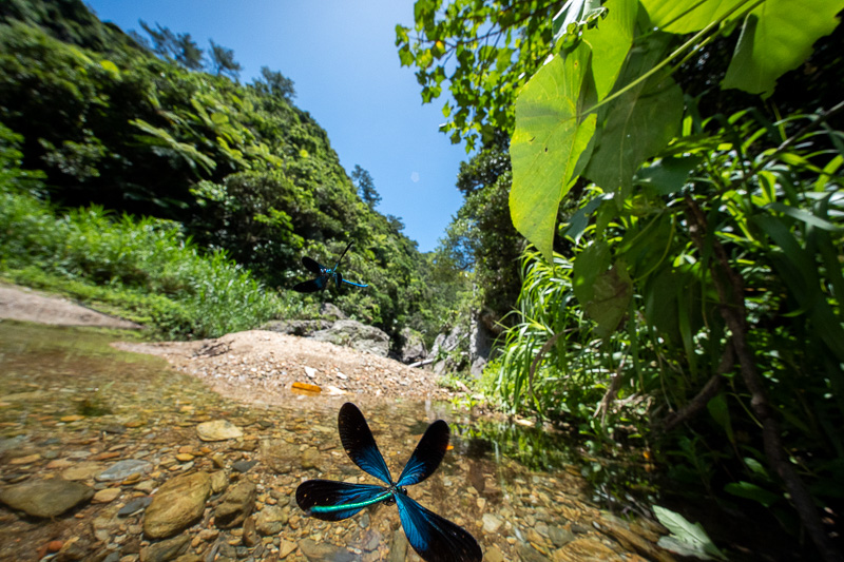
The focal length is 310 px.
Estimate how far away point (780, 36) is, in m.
0.49
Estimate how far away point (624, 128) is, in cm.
53.6
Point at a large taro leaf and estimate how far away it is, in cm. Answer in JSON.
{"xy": [548, 144], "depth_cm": 46.1}
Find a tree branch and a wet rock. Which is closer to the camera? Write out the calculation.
Tree branch: pixel (703, 393), depth ≈ 82.0 cm
Wet rock: pixel (356, 336), depth ≈ 425.4 cm
Comparison: 82.0 < 425.4
Closer to the camera: tree branch
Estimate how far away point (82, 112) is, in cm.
578.8
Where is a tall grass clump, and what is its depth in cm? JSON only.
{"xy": [556, 353], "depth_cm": 131.0}
